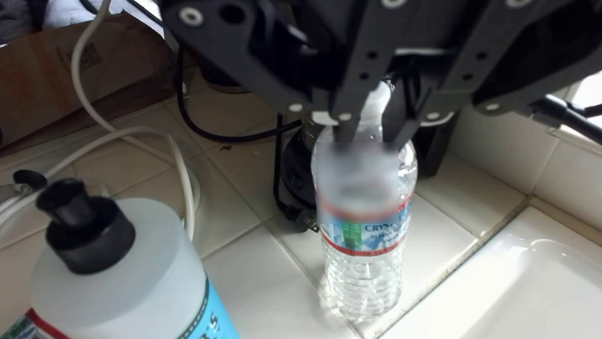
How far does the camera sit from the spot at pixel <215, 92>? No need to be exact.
21 in
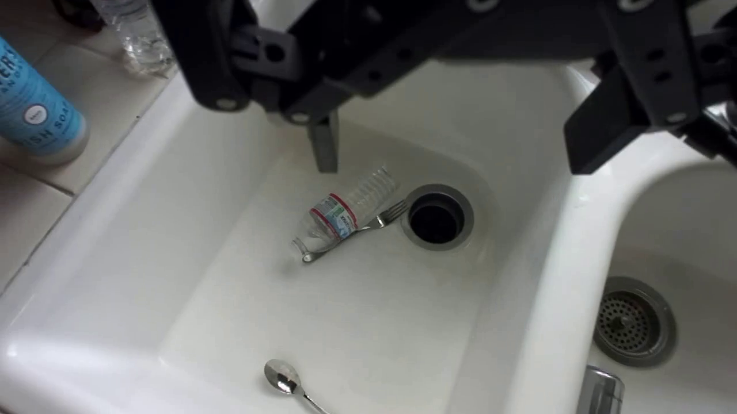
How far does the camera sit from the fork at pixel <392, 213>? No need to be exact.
17 in
